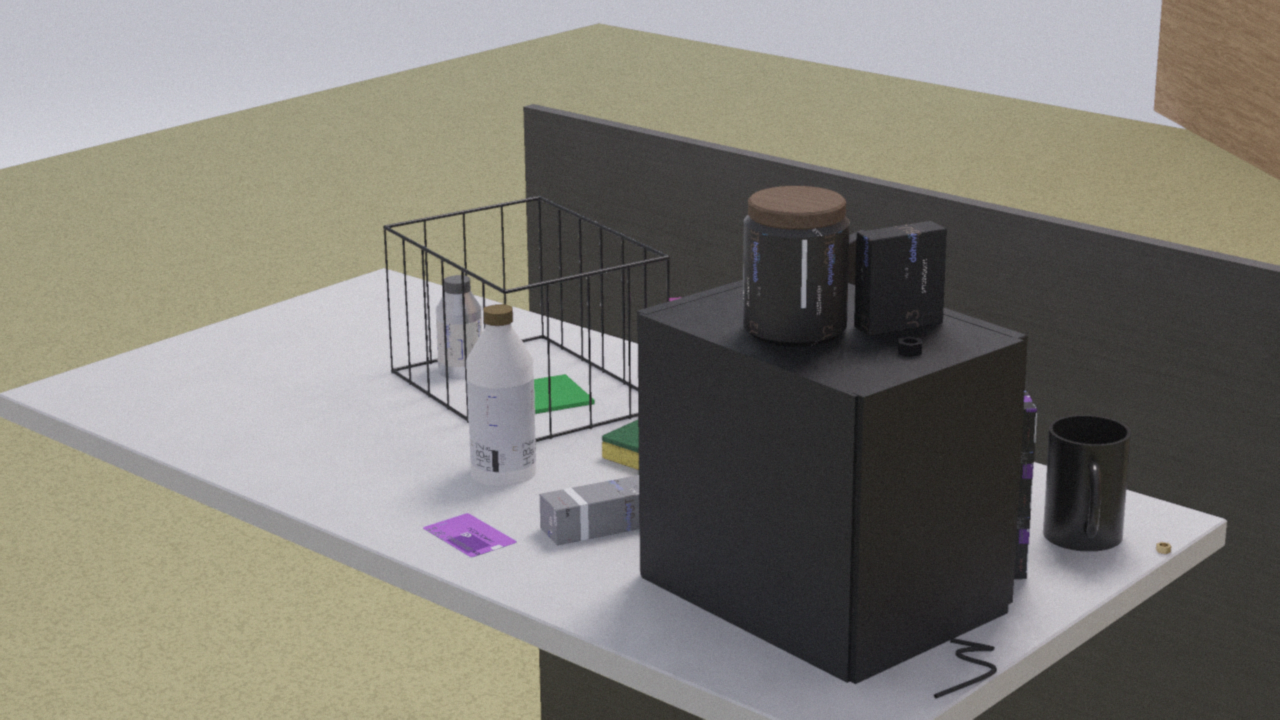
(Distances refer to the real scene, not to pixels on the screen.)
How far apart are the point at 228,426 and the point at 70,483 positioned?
2.111 m

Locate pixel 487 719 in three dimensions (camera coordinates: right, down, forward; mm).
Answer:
(-242, 570, 3498)

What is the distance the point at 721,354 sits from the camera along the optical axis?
1.871 metres

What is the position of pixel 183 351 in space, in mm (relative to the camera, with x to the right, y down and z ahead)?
(-540, -10, 2609)

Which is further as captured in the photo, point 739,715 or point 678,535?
point 678,535

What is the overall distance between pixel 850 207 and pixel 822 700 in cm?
100.7

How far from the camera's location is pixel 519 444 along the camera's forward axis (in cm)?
222.5

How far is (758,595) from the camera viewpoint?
1.911 m

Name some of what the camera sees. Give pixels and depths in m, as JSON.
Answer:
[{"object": "mug", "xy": [1086, 482], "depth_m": 2.055}]

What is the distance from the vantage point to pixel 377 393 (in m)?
2.477

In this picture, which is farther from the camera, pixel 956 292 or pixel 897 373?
pixel 956 292

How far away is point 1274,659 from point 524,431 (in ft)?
2.976

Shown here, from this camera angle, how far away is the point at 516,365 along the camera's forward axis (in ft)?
7.208

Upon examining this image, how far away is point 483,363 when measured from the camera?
7.203ft

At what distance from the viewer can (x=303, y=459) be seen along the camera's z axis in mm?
2303

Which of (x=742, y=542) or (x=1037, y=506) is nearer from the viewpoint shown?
(x=742, y=542)

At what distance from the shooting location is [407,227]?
5.960 metres

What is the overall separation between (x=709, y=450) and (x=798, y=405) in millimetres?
132
